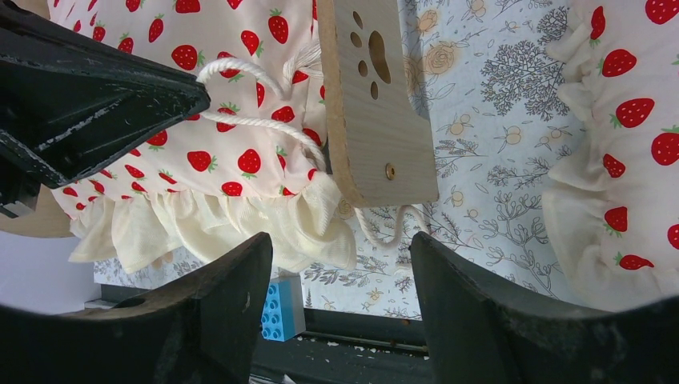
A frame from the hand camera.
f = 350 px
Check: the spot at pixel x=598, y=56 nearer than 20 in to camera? Yep.
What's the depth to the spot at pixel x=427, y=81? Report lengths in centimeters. 32 cm.
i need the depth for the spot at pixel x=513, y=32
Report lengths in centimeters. 28 cm.
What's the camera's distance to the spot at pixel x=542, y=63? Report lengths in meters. 0.27 m.
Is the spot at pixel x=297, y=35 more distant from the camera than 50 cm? Nope.
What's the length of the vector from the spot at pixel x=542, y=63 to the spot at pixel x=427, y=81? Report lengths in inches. 4 in.
